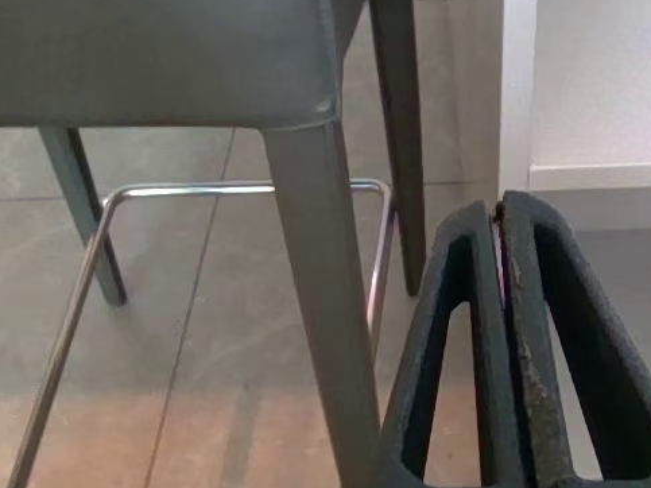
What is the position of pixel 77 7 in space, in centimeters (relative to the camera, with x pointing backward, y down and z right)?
(-43.2, -11.2, -11.6)

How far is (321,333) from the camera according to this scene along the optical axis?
1.840 feet

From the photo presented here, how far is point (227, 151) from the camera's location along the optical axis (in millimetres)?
1358

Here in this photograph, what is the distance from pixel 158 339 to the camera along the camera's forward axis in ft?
3.537

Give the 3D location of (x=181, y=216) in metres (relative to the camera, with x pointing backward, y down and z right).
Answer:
(-1.248, -0.038, -0.195)

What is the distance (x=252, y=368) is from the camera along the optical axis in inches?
40.35

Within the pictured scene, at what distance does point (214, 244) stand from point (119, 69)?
0.749 metres

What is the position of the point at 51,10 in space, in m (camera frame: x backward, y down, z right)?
(-0.436, -0.111, -0.128)

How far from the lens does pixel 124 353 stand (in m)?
1.066

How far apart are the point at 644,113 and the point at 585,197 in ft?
1.309

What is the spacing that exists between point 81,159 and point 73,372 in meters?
0.251

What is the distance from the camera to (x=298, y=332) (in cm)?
105.9

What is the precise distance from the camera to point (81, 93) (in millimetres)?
466

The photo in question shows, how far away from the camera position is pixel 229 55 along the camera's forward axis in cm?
43.8

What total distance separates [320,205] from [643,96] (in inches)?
9.09

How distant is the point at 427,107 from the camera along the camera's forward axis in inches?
55.11
